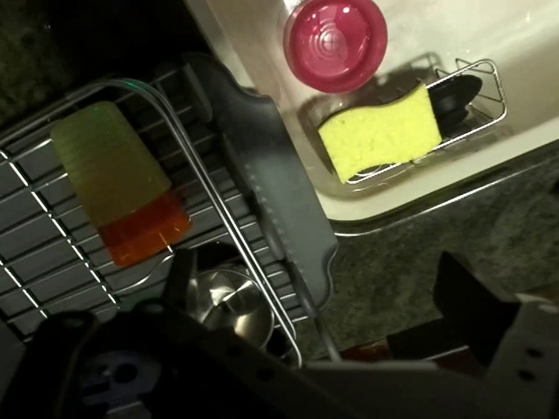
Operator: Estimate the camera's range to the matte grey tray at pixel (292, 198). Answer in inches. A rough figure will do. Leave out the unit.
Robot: 17
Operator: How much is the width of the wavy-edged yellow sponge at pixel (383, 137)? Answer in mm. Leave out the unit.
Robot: 69
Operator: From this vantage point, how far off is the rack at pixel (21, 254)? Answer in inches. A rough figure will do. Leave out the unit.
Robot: 19
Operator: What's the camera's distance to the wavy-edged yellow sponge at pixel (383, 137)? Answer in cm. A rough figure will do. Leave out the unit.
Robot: 48
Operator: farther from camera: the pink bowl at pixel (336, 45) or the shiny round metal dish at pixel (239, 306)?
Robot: pink bowl
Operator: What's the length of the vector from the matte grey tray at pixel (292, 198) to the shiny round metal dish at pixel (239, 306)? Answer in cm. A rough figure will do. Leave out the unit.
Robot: 12
